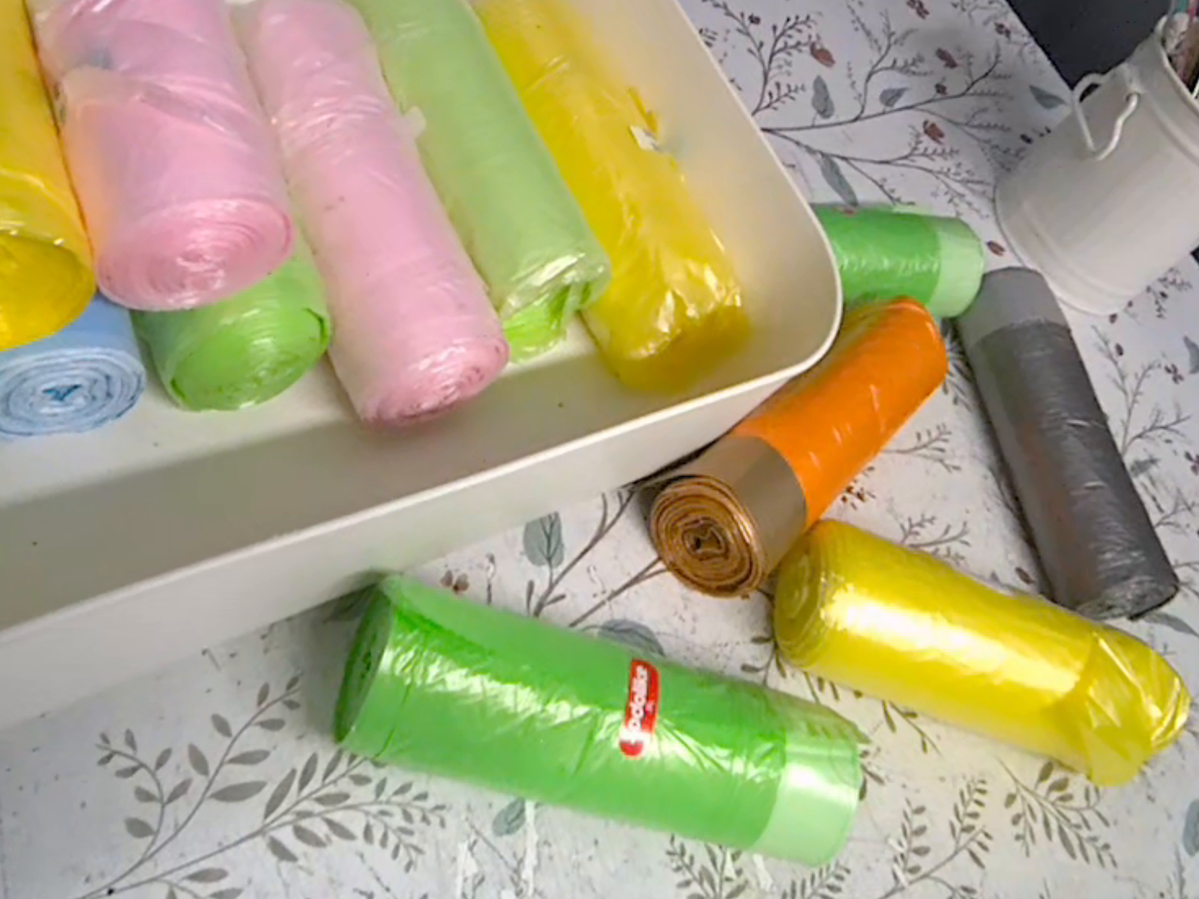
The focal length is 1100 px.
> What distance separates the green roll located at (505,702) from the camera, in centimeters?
About 28.2 cm
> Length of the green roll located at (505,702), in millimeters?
About 147 mm
